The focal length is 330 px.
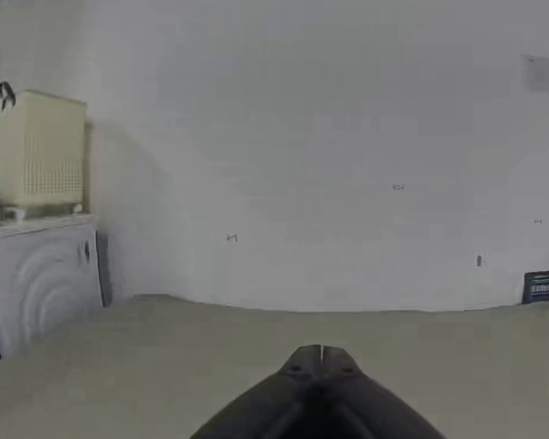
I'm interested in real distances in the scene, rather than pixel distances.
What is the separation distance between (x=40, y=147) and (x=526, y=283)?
204.8 centimetres

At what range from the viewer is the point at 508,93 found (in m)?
1.034

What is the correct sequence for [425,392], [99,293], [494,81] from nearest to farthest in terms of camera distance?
[425,392]
[494,81]
[99,293]

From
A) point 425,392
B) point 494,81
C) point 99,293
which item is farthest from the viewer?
point 99,293

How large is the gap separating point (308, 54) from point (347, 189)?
0.565m

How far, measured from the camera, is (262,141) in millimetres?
1265

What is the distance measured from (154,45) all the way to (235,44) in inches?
16.13

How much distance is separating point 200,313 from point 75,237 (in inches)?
23.34

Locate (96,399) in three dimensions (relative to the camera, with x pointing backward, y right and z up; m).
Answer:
(-0.586, -0.395, -0.381)

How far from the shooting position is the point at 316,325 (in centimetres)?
105.7

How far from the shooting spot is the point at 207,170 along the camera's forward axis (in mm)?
1322

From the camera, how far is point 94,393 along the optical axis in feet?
1.982

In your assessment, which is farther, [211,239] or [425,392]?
[211,239]

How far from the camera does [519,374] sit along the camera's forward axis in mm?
584

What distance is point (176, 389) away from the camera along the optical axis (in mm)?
659

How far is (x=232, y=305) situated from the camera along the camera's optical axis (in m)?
1.347

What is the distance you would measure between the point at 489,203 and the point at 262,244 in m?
0.911

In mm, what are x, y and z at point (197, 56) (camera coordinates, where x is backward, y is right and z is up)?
(-1299, -352, 694)

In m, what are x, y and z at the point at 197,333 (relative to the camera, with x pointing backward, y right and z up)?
(-0.981, -0.245, -0.352)

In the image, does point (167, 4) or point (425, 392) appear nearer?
point (425, 392)

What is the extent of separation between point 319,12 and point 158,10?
0.781 metres

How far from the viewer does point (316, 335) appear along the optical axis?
0.972 metres
